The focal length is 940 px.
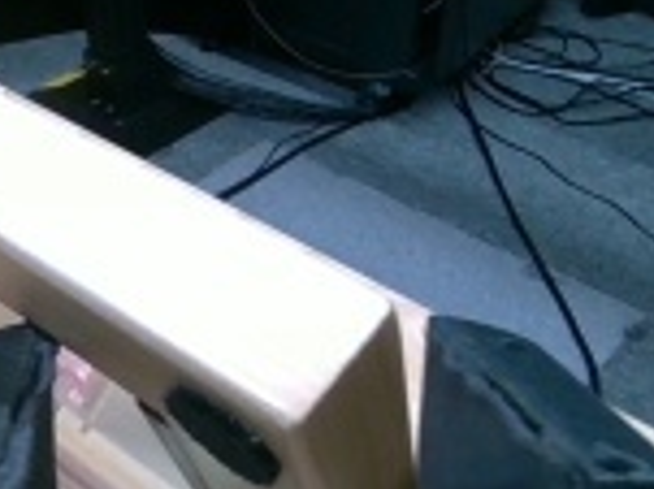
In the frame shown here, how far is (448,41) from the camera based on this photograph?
1.771 meters

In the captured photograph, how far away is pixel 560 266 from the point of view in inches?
60.84

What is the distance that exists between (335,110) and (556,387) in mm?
1742

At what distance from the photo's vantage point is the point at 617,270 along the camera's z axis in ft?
5.085

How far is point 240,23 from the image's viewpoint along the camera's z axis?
5.818 feet

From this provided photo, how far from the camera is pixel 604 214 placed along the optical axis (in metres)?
1.658

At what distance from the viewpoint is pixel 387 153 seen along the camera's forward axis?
5.722ft

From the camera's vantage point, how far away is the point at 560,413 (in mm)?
83

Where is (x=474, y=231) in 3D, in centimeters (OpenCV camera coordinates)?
(22.9, -1.7, 159.4)

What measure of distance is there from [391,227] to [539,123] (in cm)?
44.1

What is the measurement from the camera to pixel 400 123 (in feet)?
6.007

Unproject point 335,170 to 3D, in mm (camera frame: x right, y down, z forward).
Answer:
(8, -126, 1693)

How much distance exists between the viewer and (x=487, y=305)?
4.779ft

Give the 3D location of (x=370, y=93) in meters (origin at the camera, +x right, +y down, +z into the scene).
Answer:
(0.072, -0.280, 1.834)
